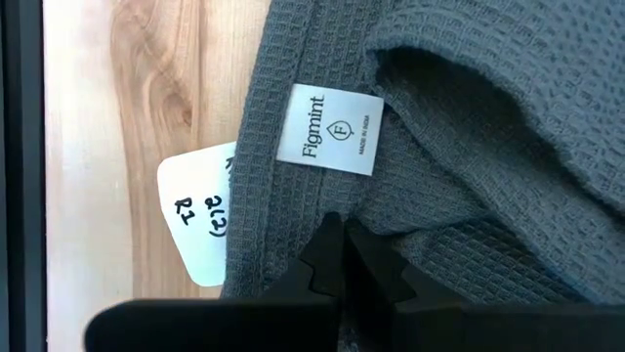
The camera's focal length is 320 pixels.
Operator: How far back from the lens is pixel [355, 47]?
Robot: The camera is 10 centimeters from pixel [355, 47].
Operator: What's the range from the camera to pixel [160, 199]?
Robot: The depth is 11 centimeters.
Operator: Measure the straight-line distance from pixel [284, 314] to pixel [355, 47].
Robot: approx 9 centimeters
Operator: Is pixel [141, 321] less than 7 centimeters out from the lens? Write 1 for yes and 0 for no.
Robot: 1
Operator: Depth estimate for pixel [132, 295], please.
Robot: Pixel [132, 295] sits about 12 centimeters away.
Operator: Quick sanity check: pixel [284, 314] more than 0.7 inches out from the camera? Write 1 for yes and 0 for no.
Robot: 1
